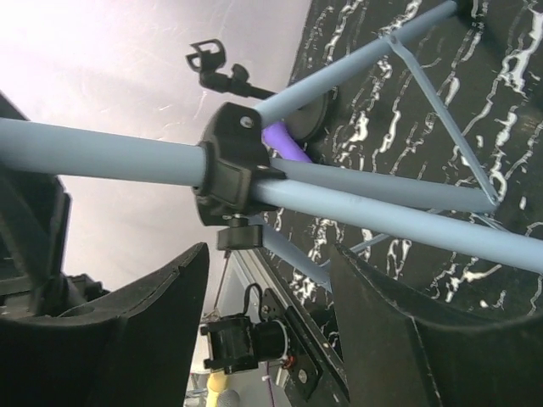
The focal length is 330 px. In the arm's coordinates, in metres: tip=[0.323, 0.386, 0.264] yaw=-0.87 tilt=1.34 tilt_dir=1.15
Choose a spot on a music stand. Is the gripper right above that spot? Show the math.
Music stand: pixel (102, 157)
Going straight down, the gripper lands at: (539, 261)
Error right in the picture ≈ -0.009 m
Error up in the picture ≈ 0.035 m
Picture right, in the arm's axes = (cos(yaw), sin(yaw)) = (cos(-0.87), sin(-0.87)) = (0.645, -0.764)
Picture up, in the arm's axes = (-sin(yaw), cos(yaw)) = (0.764, 0.645)
Move = error right · picture right + error up · picture up = -0.009 · (0.645, -0.764) + 0.035 · (0.764, 0.645) = (0.021, 0.029) m
New position = tip + move = (0.323, 0.386) + (0.021, 0.029) = (0.344, 0.415) m
Distance to move = √(0.021² + 0.029²) = 0.036 m
Lined up (within 0.02 m)? 0.036 ≥ 0.02, so no
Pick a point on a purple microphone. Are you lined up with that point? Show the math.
Purple microphone: pixel (284, 142)
Going straight down, the gripper lands at: (539, 261)
Error right in the picture ≈ -0.320 m
Error up in the picture ≈ 0.208 m
Picture right, in the arm's axes = (cos(yaw), sin(yaw)) = (cos(-0.87), sin(-0.87)) = (0.645, -0.764)
Picture up, in the arm's axes = (-sin(yaw), cos(yaw)) = (0.764, 0.645)
Move = error right · picture right + error up · picture up = -0.320 · (0.645, -0.764) + 0.208 · (0.764, 0.645) = (-0.047, 0.379) m
New position = tip + move = (0.323, 0.386) + (-0.047, 0.379) = (0.276, 0.765) m
Distance to move = √((-0.047)² + 0.379²) = 0.382 m
Lined up (within 0.02 m)? 0.382 ≥ 0.02, so no
